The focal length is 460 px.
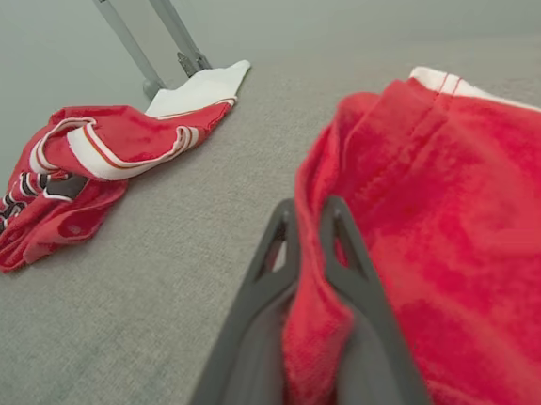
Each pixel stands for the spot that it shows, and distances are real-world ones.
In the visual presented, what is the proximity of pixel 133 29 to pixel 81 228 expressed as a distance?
789 millimetres

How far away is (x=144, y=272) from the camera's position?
0.288 metres

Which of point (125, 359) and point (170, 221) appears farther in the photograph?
point (170, 221)

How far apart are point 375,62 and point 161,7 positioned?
79.4 cm

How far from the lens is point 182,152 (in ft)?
1.264

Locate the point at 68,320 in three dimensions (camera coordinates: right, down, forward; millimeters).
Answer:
(-122, 72, 293)

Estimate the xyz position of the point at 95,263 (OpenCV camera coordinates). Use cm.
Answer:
(-11.8, 4.1, 32.4)

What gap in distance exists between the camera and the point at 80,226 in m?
0.344

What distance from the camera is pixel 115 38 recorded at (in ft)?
3.189

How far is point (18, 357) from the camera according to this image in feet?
0.965

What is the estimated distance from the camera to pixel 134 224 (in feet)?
1.116

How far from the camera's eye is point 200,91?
47.9cm

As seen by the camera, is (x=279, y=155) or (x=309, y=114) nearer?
(x=279, y=155)

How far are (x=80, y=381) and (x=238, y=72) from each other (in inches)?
13.21

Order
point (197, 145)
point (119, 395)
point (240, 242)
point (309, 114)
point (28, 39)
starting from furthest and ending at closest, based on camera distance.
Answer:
point (28, 39) → point (197, 145) → point (309, 114) → point (240, 242) → point (119, 395)

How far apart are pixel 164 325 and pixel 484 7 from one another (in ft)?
1.901

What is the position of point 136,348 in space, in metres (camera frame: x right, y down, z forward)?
(-0.067, 0.074, 0.244)

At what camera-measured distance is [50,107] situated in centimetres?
90.3

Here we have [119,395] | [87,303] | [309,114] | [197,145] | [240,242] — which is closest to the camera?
[119,395]

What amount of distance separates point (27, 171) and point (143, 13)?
0.754m

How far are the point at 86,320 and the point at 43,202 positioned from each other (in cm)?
11.9

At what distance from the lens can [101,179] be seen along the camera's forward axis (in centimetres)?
36.6

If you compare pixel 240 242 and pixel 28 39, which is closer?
pixel 240 242
